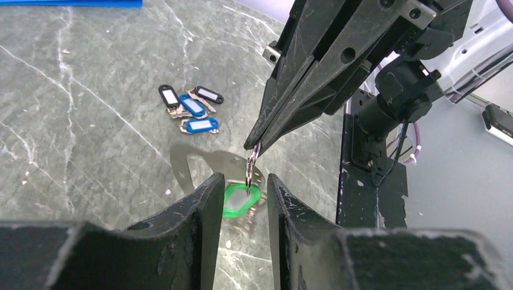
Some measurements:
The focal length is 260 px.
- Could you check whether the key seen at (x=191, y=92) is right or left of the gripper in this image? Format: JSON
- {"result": "left"}
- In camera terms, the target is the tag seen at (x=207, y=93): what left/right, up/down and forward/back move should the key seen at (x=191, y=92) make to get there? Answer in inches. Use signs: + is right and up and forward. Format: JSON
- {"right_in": 1.0, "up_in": -0.1, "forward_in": 0.2}
